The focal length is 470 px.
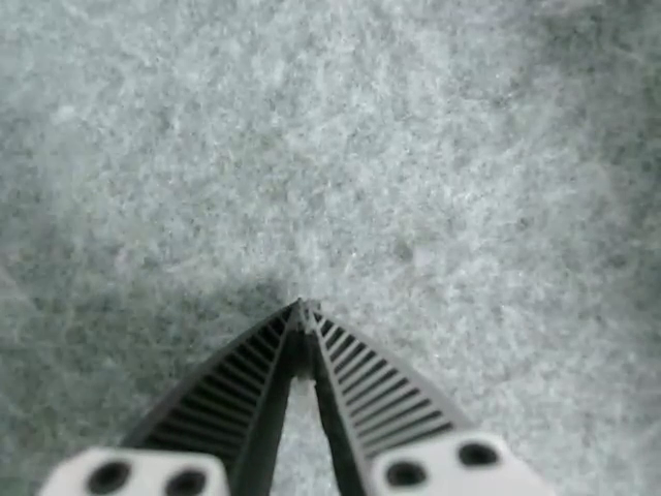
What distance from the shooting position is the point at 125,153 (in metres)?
0.146

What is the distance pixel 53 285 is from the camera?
0.143 meters

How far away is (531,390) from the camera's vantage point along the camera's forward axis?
0.138 m

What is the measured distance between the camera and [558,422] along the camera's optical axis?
13.7 centimetres

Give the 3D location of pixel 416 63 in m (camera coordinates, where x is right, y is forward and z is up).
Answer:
(0.027, 0.147, 0.058)

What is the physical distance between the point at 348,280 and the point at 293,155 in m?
0.042

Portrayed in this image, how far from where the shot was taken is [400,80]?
147 millimetres

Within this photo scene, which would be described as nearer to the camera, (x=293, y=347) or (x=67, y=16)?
(x=293, y=347)

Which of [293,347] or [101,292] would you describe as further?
[101,292]

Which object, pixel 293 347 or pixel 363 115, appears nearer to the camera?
pixel 293 347

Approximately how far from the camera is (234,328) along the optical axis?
14.1 cm

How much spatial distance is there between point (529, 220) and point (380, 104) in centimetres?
5.8

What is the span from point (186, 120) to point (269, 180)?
3.2cm

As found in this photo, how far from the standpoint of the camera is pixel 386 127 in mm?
145

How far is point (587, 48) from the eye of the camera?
0.146 m

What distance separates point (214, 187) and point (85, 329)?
2.29 inches

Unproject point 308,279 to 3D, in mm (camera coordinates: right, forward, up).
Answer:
(-7, 142, -9)

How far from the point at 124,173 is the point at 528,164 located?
0.125 meters

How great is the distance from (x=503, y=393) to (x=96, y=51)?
6.48 inches

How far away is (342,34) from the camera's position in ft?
0.486

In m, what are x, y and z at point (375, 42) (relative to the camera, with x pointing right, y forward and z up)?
(0.014, 0.148, 0.065)
